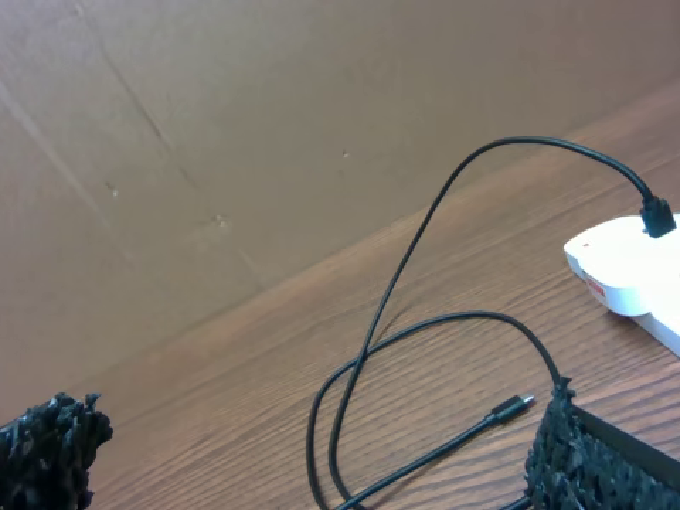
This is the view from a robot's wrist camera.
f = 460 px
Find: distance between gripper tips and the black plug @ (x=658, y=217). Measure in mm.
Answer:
271 millimetres
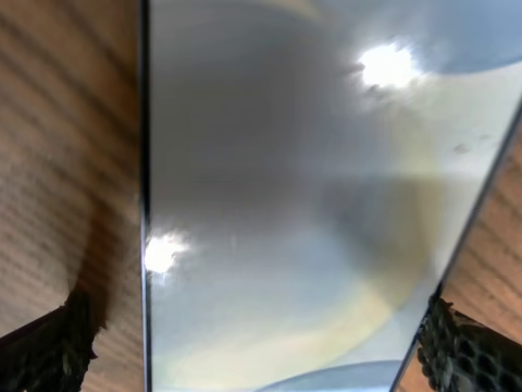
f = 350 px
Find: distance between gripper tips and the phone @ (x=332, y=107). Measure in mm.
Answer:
59 millimetres
